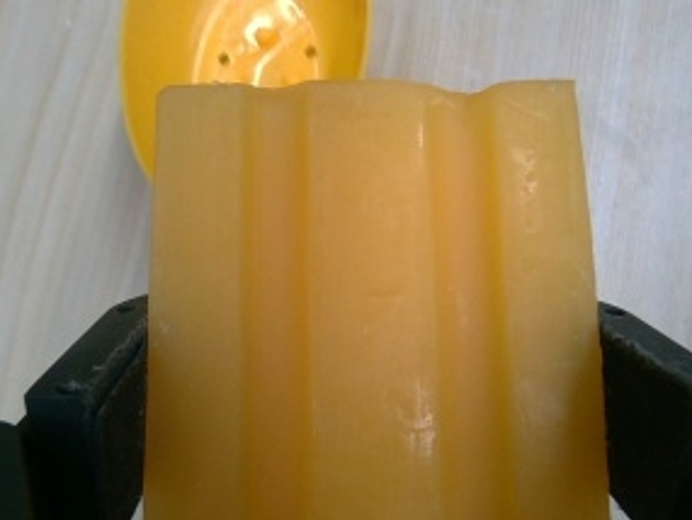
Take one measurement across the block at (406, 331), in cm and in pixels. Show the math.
True span ≈ 6.6 cm
Opposite edges: (149, 331), (598, 331)
Span in pixels = 598 - 149 = 449 px
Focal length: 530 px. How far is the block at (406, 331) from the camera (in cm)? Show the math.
Distance = focal length * true span / span in pixels = 530 * 6.6 / 449 = 7.8 cm
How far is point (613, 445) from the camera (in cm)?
7.8
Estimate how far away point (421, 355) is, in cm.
7.6
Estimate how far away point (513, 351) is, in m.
0.076
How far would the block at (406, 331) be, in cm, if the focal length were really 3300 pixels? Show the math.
Distance = focal length * true span / span in pixels = 3300 * 6.6 / 449 = 48.5 cm
